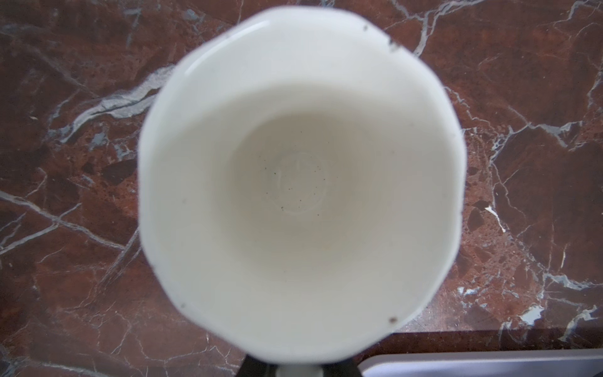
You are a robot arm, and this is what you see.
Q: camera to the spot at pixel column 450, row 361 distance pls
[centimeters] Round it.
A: It's 18 cm away.
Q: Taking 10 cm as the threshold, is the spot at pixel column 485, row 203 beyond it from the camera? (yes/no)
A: Yes.
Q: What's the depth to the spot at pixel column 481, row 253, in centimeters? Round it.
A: 18 cm.
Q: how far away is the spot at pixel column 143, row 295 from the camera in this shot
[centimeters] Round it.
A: Around 17 cm.
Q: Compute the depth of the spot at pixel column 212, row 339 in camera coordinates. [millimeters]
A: Roughly 174 mm.
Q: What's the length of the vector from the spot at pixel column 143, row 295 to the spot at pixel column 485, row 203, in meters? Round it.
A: Straight line: 0.29 m.
